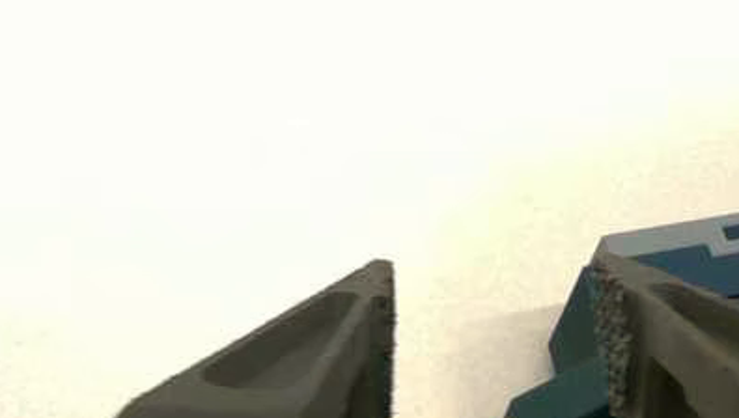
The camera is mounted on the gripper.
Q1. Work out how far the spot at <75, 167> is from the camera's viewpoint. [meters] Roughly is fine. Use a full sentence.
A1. The camera sees the spot at <75, 167> at a depth of 0.41 m.

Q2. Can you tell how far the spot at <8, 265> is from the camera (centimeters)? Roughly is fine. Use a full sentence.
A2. The range from the camera to the spot at <8, 265> is 38 cm.

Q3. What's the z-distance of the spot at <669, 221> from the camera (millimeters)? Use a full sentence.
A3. The distance between the lens and the spot at <669, 221> is 389 mm.

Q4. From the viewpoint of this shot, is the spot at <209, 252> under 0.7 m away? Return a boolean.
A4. true

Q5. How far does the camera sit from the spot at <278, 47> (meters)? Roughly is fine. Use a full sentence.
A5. The z-distance from the camera to the spot at <278, 47> is 0.45 m.

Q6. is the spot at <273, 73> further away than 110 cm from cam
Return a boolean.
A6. false

